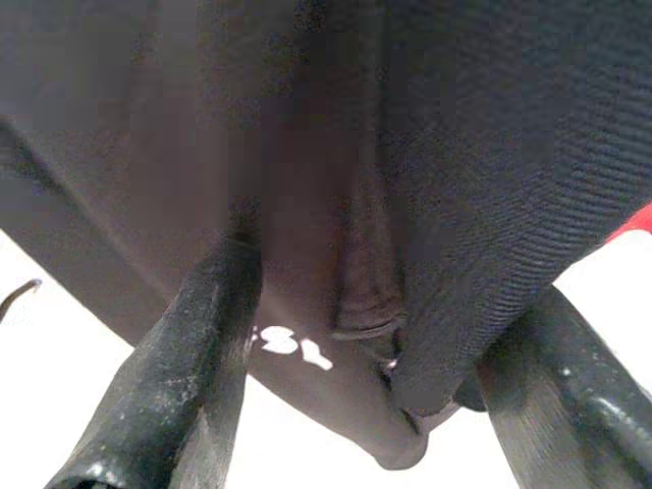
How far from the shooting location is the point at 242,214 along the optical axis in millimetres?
95

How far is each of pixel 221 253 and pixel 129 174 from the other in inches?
1.19

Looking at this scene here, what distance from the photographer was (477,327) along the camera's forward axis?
6.9 cm

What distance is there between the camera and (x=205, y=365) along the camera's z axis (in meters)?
0.060

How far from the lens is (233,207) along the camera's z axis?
0.094m

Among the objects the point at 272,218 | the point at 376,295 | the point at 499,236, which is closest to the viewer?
the point at 499,236

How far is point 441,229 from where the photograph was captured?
0.065 m

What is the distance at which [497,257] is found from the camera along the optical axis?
61 mm

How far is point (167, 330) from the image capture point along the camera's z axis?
63mm

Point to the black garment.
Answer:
(408, 152)

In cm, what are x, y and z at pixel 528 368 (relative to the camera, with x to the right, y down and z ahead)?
(3.2, 1.9, 6.5)

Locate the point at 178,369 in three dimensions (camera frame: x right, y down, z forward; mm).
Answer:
(-21, 18, 58)

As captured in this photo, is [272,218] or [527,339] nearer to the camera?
[527,339]

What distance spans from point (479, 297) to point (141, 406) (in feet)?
0.172

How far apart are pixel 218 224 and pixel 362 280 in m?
0.042

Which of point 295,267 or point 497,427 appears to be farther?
point 295,267

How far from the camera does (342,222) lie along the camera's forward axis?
0.096 m
